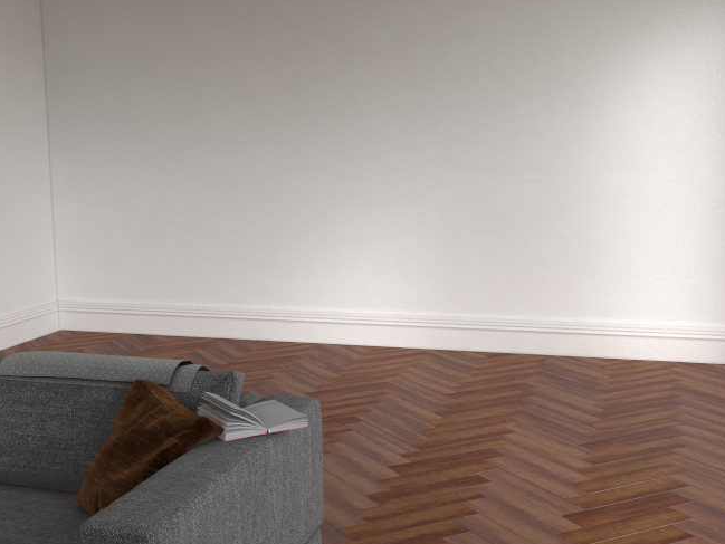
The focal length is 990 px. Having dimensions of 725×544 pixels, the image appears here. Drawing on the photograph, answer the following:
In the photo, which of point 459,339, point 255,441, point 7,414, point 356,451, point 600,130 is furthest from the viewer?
point 459,339

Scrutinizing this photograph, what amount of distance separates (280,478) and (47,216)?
540 cm

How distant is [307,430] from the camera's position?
3.27m

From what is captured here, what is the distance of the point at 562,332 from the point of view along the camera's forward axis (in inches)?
269

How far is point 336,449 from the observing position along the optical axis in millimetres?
4878

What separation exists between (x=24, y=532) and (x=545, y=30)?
496 centimetres

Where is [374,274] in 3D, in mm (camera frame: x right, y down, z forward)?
(86, 16, 7190)

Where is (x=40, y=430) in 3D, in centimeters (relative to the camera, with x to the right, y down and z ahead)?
(-108, 54, 328)

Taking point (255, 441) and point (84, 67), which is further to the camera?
point (84, 67)

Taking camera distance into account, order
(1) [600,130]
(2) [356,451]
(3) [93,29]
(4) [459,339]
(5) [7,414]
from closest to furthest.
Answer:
(5) [7,414] < (2) [356,451] < (1) [600,130] < (4) [459,339] < (3) [93,29]

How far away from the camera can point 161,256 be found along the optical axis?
7651 millimetres

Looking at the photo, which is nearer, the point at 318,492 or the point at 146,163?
the point at 318,492

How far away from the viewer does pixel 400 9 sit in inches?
271

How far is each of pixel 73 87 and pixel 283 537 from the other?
552 cm

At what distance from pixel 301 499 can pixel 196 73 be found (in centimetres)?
482

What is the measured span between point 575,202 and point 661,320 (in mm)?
952

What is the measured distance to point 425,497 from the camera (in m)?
4.24

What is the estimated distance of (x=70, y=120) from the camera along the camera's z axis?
771cm

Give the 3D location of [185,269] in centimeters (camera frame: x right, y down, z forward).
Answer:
(-137, -2, 761)

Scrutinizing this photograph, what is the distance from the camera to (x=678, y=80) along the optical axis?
21.2 feet

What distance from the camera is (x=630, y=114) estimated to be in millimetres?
6561

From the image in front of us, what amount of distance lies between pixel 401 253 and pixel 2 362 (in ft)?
13.2

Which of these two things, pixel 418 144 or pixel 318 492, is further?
pixel 418 144
